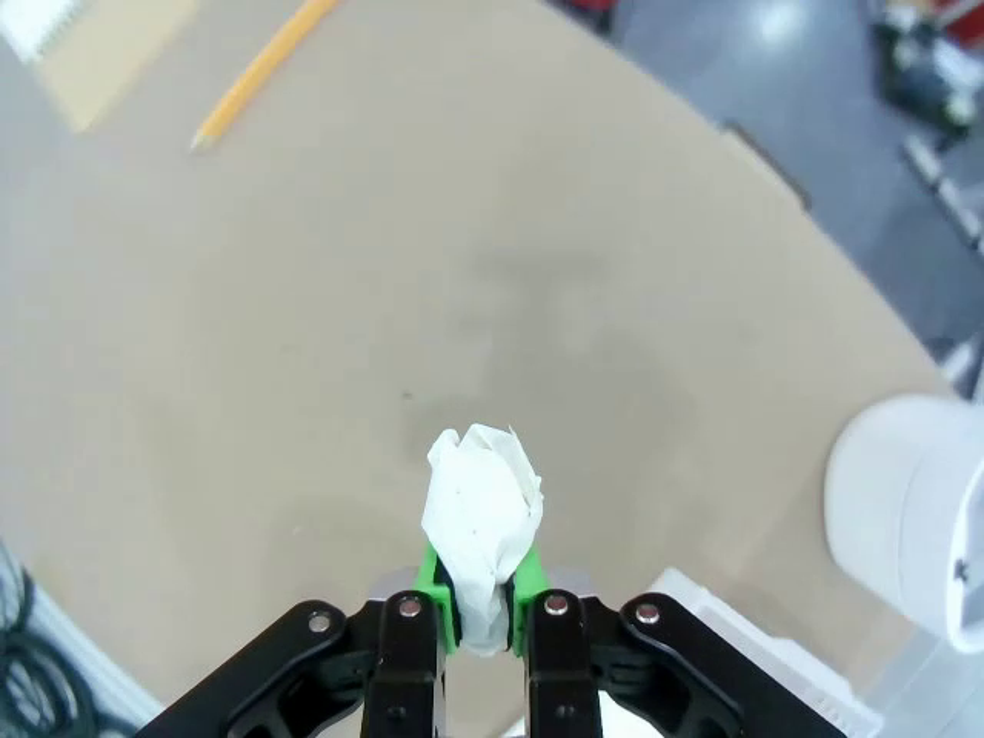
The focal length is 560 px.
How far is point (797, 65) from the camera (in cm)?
116.6
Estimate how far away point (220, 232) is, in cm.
32.4
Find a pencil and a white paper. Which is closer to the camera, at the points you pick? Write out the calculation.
Pencil: pixel (299, 31), depth ≈ 31.2 cm
White paper: pixel (483, 511), depth ≈ 12.4 cm
Compare the depths: 12.4 < 31.2
Closer: white paper
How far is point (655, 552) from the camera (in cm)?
33.5
